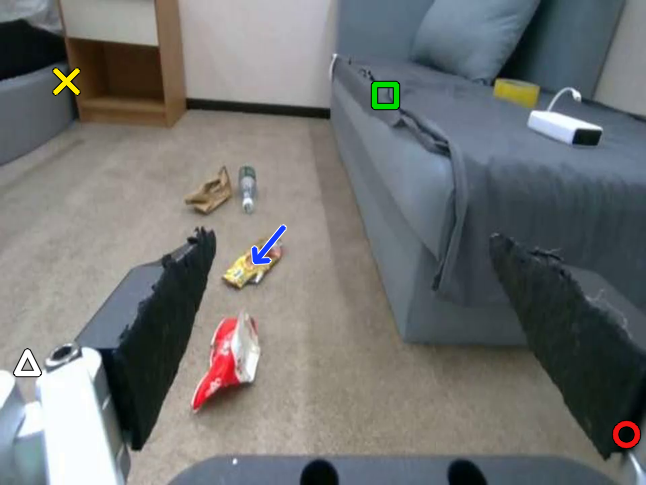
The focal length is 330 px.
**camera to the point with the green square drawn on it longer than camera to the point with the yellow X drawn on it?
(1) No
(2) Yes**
1

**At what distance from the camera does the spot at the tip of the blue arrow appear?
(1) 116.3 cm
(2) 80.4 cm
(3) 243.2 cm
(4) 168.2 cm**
2

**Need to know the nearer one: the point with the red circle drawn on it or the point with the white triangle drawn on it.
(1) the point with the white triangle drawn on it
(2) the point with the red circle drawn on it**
2

